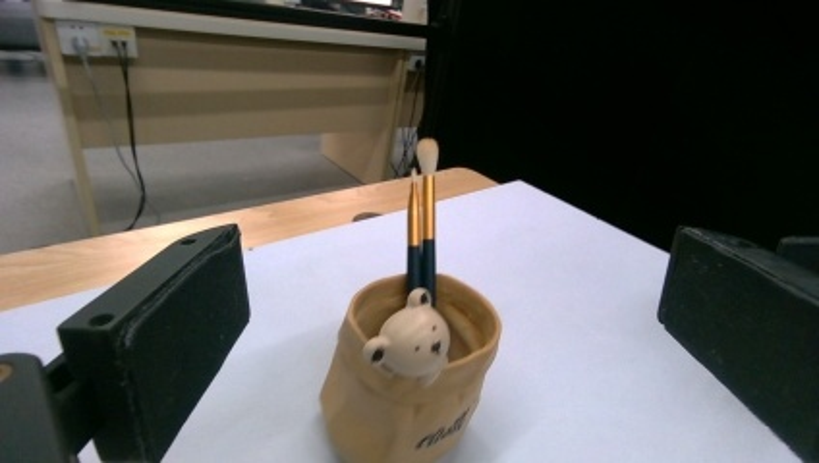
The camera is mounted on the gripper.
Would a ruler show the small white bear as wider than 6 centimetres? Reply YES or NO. NO
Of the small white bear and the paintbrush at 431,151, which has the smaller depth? The small white bear is closer to the camera.
